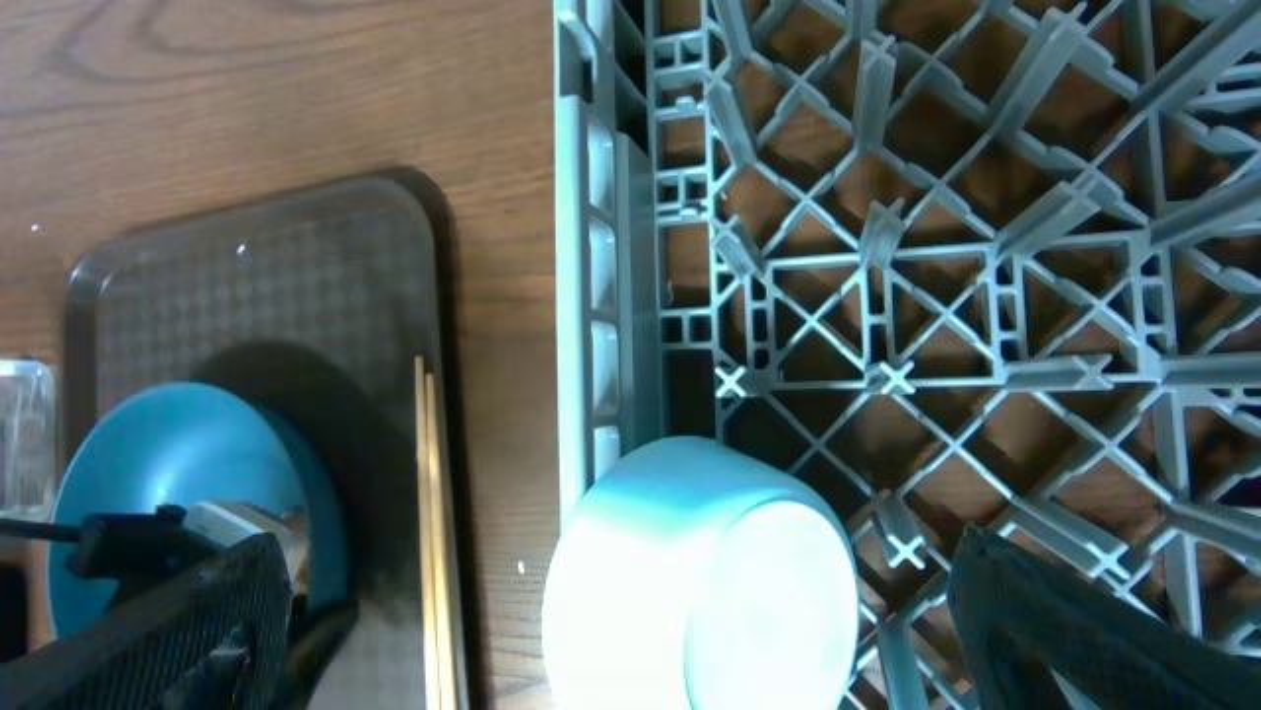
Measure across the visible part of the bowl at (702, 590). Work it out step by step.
True size: about 10.6 cm
Edge pixels: (548, 573), (854, 573)
Size in pixels = 854 - 548 = 306 px
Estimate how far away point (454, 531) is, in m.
0.336
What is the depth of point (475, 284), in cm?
35.2
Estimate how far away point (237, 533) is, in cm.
24.3
